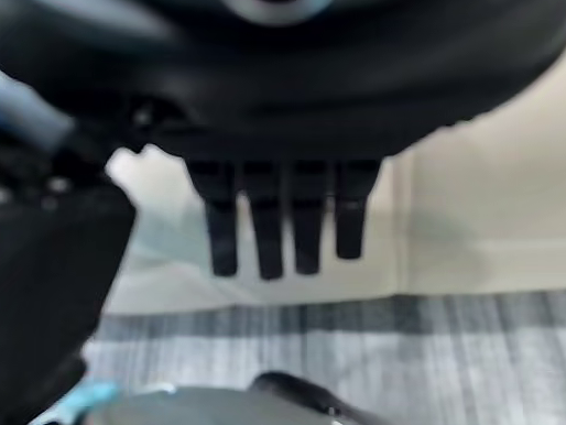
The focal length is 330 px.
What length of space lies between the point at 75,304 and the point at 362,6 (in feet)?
0.284

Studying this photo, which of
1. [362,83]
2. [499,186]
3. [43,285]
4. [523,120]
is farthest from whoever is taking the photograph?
[499,186]

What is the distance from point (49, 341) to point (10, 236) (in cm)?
3.4

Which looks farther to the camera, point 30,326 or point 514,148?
point 514,148

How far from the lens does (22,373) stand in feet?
0.291

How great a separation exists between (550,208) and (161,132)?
0.715 ft

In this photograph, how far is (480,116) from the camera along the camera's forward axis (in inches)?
2.47

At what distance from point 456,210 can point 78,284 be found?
0.192 metres

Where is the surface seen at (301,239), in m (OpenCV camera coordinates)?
(0.008, 0.012, 0.152)

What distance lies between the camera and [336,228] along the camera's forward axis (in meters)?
0.148

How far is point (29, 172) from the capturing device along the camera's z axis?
6.8 cm

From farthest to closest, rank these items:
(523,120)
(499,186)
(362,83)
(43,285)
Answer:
(499,186) > (523,120) > (43,285) > (362,83)

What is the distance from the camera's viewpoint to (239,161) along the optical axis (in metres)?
0.076

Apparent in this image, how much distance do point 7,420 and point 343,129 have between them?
0.387 feet

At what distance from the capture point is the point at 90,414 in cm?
11.6

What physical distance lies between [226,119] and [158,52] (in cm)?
1.6

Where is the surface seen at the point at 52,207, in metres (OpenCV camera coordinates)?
(-0.045, -0.001, 0.069)

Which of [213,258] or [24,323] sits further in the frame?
[213,258]

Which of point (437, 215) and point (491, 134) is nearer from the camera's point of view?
point (491, 134)

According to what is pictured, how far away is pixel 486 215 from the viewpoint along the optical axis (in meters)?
0.197

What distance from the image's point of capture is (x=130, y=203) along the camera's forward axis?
0.270 feet

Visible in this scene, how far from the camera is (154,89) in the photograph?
0.190 ft

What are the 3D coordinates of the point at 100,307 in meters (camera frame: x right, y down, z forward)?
(-0.047, 0.025, 0.088)
